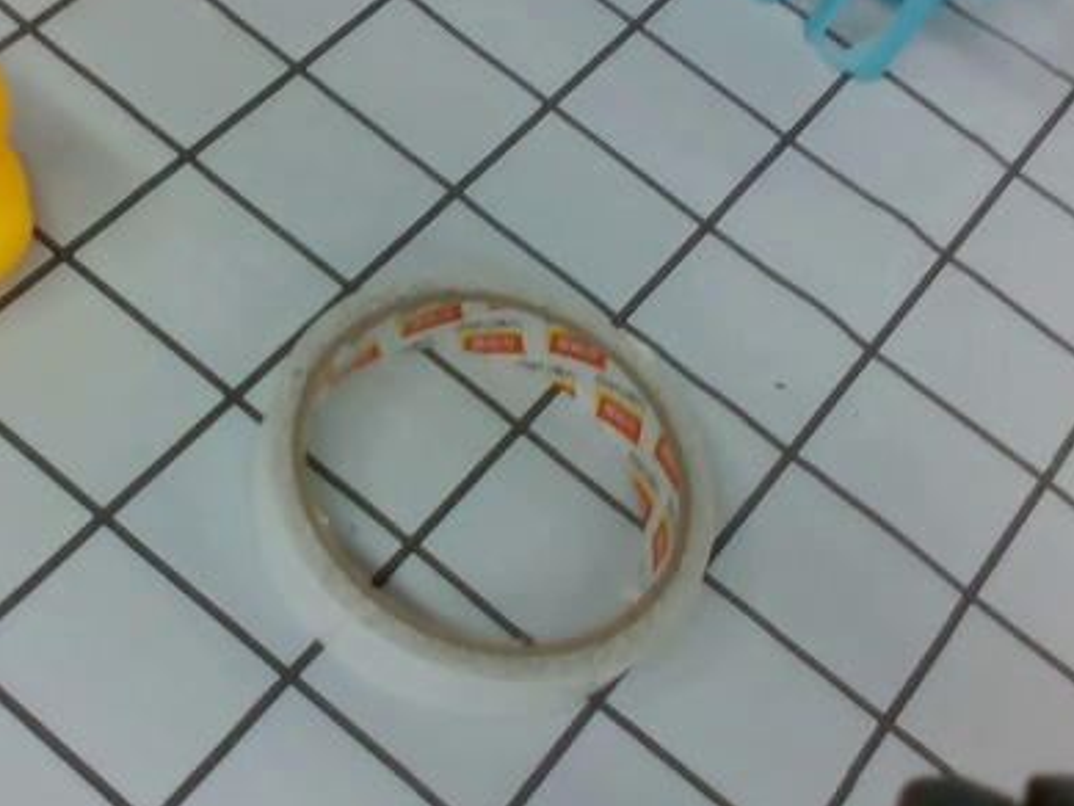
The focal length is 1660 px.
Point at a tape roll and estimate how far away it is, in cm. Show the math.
Position in the image: (606, 374)
Endpoints: (255, 498), (710, 498)
Span in the image = 710 - 255 = 455 px
Real span: about 9.4 cm
Distance from the camera = focal length * real span / span in the image = 1660 * 9.4 / 455 = 34.3 cm
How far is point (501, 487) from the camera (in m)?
0.350
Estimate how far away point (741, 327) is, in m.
0.387
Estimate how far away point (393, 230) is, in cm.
37.8
